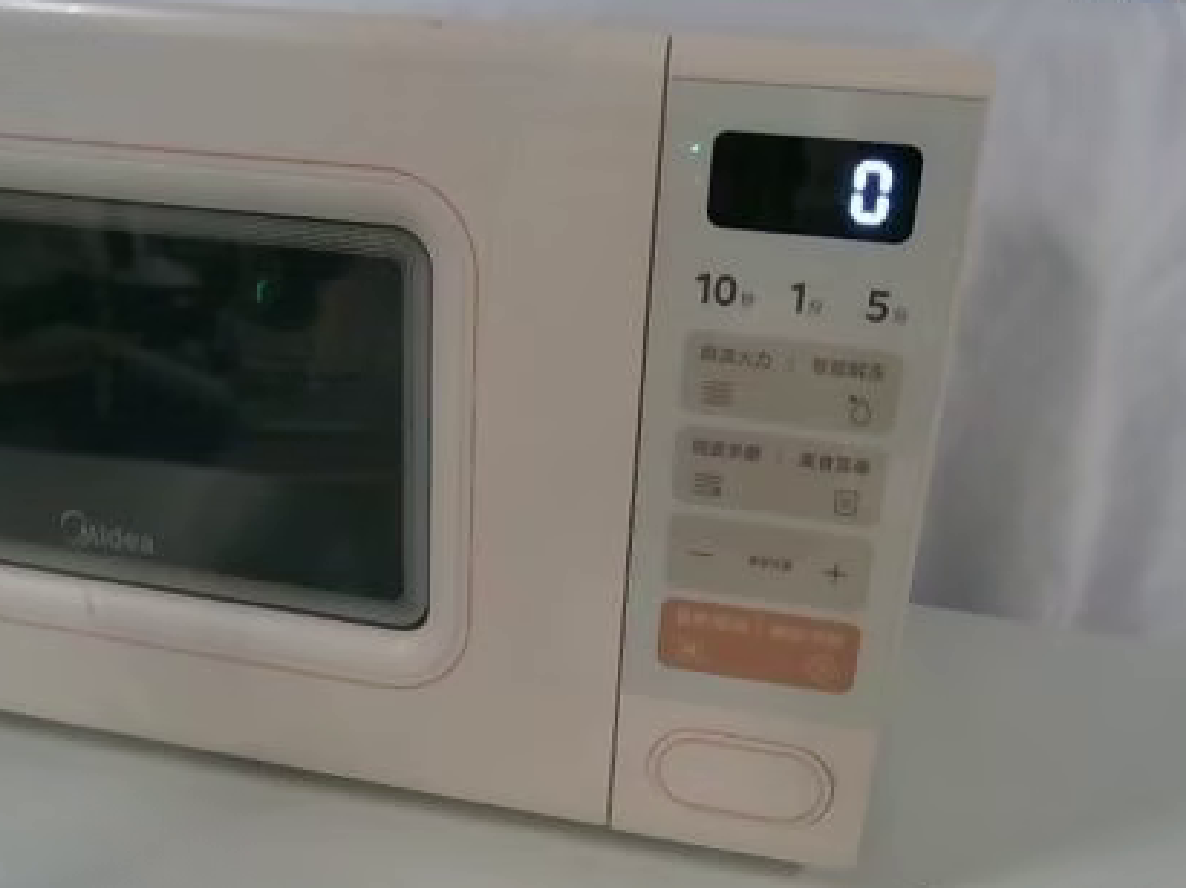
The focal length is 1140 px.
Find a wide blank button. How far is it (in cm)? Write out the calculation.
Location: (743, 777)
Edge pixels: (651, 764), (833, 792)
Size in the image = √((833 - 651)² + (792 - 764)²) = 184 px
Actual size ≈ 5.8 cm
Distance from the camera = focal length · actual size / size in the image = 1140 · 5.8 / 184 = 35.9 cm
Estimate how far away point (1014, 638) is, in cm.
56.5
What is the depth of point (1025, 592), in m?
0.675
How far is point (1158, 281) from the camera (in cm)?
59.7
